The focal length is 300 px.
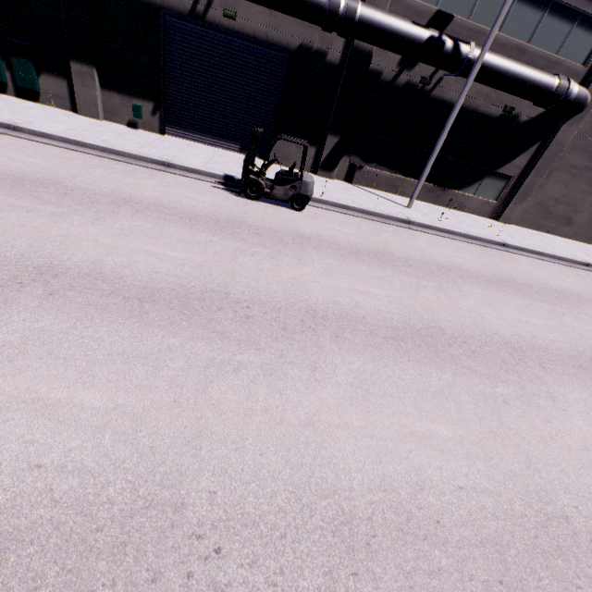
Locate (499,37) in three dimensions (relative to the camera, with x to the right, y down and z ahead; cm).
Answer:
(858, -1088, 1245)

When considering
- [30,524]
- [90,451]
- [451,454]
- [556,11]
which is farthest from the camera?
[556,11]

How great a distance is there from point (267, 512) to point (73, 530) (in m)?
1.81

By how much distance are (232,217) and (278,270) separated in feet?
9.69

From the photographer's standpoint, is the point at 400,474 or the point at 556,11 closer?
the point at 400,474

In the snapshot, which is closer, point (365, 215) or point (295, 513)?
point (295, 513)

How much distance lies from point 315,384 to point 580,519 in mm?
3978

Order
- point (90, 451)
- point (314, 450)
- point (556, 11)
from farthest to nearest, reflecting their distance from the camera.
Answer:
1. point (556, 11)
2. point (314, 450)
3. point (90, 451)

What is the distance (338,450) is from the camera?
3.96 meters

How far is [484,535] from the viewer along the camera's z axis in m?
3.57

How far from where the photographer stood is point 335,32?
12.1 m

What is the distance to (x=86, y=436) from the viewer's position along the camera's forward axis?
3.35m

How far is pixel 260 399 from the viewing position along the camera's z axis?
14.1 ft

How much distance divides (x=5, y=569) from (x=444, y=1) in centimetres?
1877

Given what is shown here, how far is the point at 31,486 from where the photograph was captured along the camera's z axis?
9.47 feet

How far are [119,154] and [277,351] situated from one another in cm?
1027

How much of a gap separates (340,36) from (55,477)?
15.1 m

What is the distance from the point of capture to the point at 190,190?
32.9 feet

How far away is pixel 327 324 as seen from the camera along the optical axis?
6.07m

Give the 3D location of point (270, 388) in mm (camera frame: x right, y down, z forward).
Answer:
(-384, 1403, 4469)

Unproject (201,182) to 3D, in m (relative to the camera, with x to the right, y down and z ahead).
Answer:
(-3.48, -4.16, 10.88)

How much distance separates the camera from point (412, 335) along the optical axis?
6.50 meters

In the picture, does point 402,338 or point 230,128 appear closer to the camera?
point 402,338
